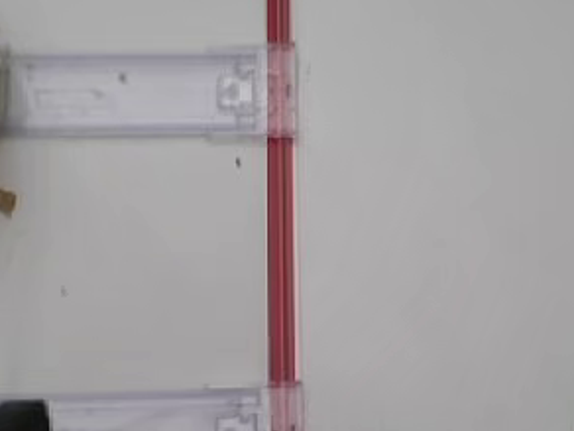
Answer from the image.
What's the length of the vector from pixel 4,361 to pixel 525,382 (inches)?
A string stretched from pixel 4,361 to pixel 525,382 would measure 7.9in.
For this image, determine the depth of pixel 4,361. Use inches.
The estimated depth of pixel 4,361 from the camera is 14.5in.
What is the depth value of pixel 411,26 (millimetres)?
Along the camera's viewing axis, pixel 411,26 is 402mm out.
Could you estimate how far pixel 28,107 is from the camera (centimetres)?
Pixel 28,107 is at a depth of 39.0cm.
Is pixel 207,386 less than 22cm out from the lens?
no
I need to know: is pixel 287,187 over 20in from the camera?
no
